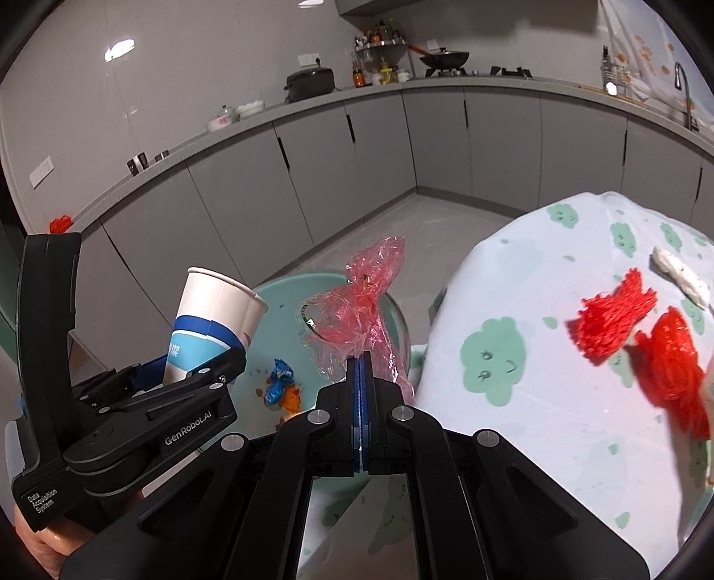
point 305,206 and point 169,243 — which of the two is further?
point 305,206

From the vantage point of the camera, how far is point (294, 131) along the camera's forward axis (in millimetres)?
1025

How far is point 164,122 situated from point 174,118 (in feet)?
0.206

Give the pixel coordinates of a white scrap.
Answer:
[681,277]

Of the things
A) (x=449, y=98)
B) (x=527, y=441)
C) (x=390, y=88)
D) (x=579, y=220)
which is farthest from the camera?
(x=390, y=88)

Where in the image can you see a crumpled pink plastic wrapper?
(362,312)

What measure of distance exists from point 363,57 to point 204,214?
170.4 cm

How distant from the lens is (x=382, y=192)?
1529 millimetres

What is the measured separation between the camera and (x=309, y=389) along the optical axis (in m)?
0.375

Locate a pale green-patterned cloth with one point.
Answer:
[536, 402]

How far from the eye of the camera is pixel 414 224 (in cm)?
148.3

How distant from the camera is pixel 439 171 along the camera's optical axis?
1489 millimetres

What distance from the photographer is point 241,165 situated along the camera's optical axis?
37.22 inches

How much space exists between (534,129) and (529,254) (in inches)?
46.91

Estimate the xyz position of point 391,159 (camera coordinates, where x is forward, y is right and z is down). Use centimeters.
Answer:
(145.4, 21.4, -77.4)

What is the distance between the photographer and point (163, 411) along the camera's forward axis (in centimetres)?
8.9

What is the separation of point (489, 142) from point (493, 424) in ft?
4.751

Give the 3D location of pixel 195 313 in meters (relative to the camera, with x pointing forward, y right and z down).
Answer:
(0.160, -0.104, 0.013)

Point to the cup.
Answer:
(212, 321)

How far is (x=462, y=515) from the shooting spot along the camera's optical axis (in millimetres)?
40

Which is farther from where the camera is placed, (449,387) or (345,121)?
(345,121)
